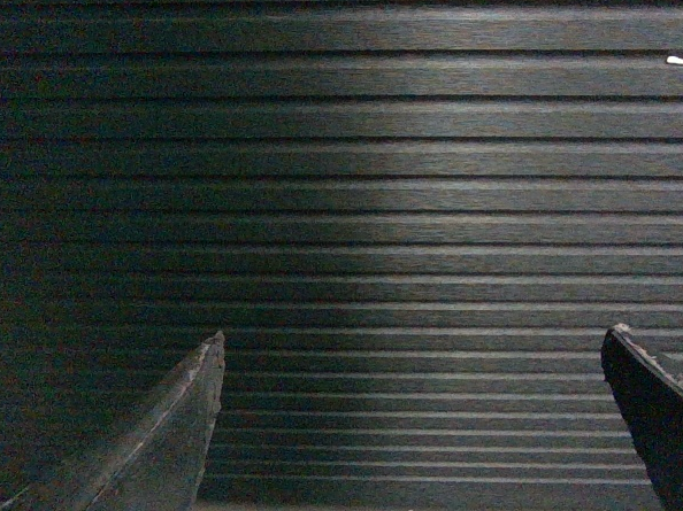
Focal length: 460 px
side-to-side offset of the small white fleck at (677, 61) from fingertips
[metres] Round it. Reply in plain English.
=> Around 0.15 m right.
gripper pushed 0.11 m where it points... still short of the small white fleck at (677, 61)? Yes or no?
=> yes
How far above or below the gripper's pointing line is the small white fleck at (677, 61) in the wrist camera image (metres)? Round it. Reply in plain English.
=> It's 0.03 m up.
